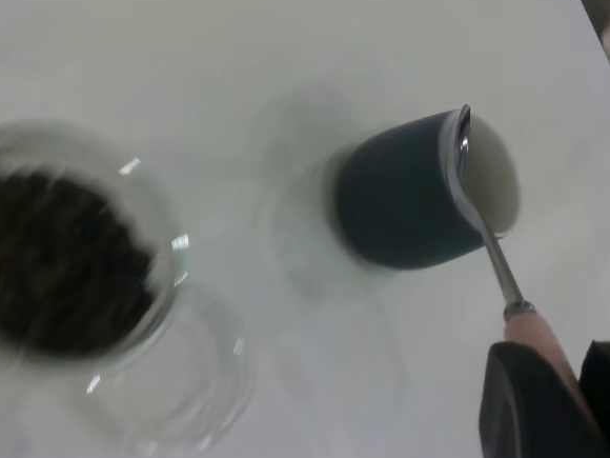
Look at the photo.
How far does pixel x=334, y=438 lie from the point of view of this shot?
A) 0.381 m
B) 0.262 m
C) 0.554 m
A
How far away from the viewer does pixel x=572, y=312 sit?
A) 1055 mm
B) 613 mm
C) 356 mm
B
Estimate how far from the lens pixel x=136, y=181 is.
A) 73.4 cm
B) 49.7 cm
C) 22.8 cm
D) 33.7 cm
D
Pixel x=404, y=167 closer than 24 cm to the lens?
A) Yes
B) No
B
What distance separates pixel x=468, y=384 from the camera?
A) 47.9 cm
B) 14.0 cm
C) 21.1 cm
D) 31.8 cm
A
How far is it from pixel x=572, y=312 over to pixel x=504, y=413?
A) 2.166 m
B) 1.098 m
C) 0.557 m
C
